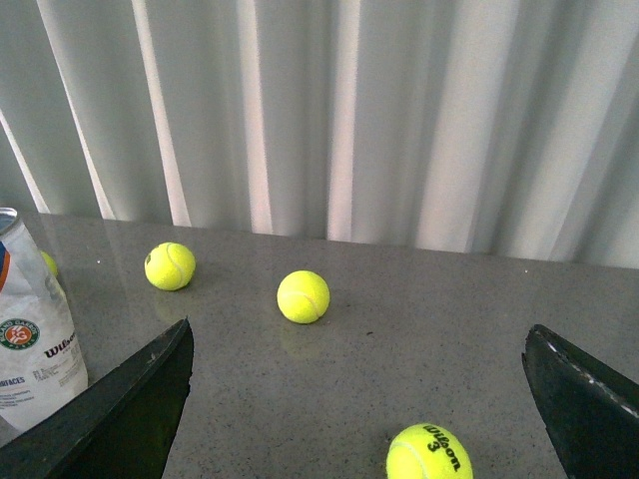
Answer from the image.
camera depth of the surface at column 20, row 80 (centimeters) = 63
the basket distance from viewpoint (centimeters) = basket not found
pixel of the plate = no plate in this image
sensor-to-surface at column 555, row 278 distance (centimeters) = 63
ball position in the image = column 429, row 455
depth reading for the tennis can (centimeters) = 31
